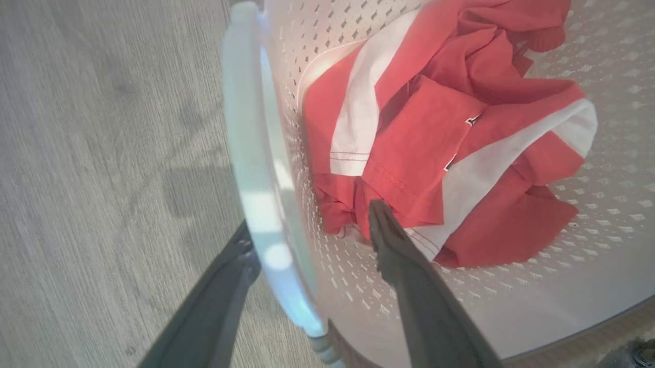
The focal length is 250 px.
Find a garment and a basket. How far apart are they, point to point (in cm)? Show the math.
Garment: at (444, 136), depth: about 17.3 cm
Basket: at (538, 300), depth: about 15.0 cm
Gap across the image: about 11.7 cm
Depth gap = 17.3 - 15.0 = 2.3 cm
Straight-line distance = sqrt(gap across the image^2 + depth gap^2) = sqrt(11.7^2 + 2.3^2) = 11.9 cm
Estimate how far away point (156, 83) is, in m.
0.212
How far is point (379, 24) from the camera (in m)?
0.192
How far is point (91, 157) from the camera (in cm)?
21.4
